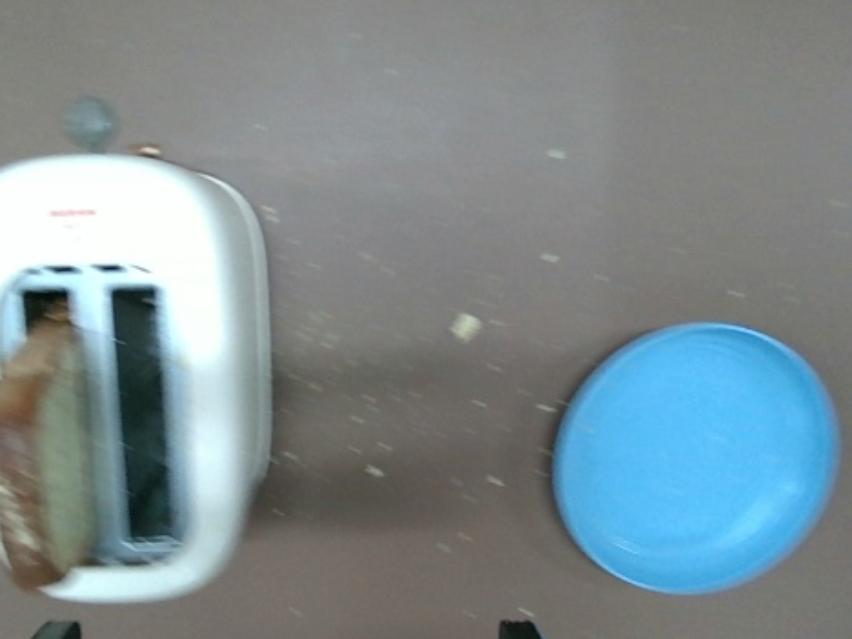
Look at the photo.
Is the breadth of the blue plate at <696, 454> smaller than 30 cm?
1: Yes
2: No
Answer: 1
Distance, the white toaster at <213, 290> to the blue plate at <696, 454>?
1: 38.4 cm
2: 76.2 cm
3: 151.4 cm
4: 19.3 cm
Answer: 1
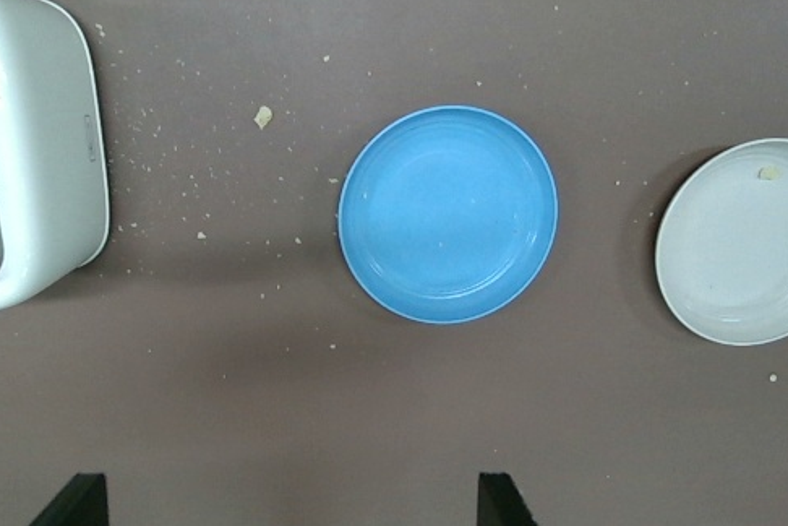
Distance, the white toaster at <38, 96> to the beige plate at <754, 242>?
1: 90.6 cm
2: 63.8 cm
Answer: 2
